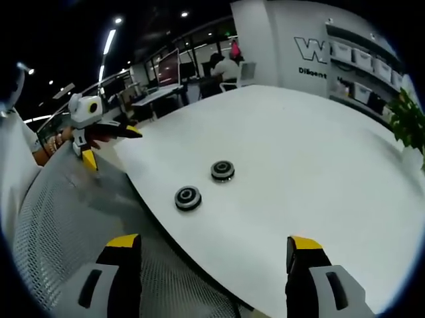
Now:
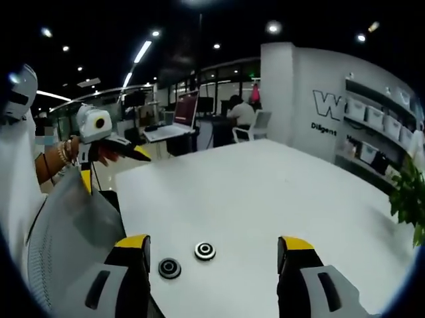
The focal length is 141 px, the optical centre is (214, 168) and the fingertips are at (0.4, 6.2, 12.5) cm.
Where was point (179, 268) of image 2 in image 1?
[198, 194]
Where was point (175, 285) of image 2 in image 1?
[196, 218]
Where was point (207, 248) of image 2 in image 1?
[224, 166]
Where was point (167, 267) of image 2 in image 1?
[184, 195]
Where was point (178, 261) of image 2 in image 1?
[196, 186]
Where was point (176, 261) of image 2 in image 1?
[194, 187]
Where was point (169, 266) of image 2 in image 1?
[187, 194]
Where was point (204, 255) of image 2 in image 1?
[221, 173]
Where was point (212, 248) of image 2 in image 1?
[229, 165]
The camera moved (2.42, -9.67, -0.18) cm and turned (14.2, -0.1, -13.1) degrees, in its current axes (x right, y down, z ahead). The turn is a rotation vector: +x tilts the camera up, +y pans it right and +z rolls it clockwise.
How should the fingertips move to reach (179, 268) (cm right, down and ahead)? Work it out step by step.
Match in image 1: (198, 194)
Lens distortion: too large to triangulate
Depth ~ 20.2 cm
Right of the camera ~ -6.4 cm
Down from the camera ~ 18.3 cm
From the fingertips = (right, down, depth) - fingertips = (-6.4, 18.3, 20.2) - (0.4, 6.2, 12.5) = (-6.8, 12.1, 7.7) cm
Between the fingers? no
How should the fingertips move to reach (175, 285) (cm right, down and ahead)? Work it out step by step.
Match in image 1: (196, 218)
Lens distortion: too large to triangulate
Depth ~ 18.1 cm
Right of the camera ~ -7.0 cm
Down from the camera ~ 21.2 cm
From the fingertips = (right, down, depth) - fingertips = (-7.0, 21.2, 18.1) - (0.4, 6.2, 12.5) = (-7.4, 15.0, 5.6) cm
Between the fingers? no
